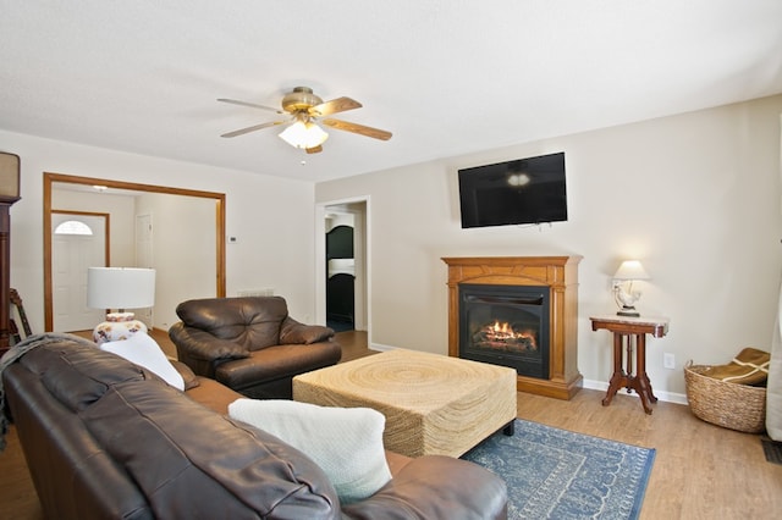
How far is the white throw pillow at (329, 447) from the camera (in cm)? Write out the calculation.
Edges: (238, 399), (369, 497)
Real size: about 39.5 cm
Size in pixels = sqrt((369 - 238)^2 + (497 - 399)^2) = 164 px
Focal length: about 420 px
Depth = focal length * real size / size in pixels = 420 * 39.5 / 164 = 101.2 cm
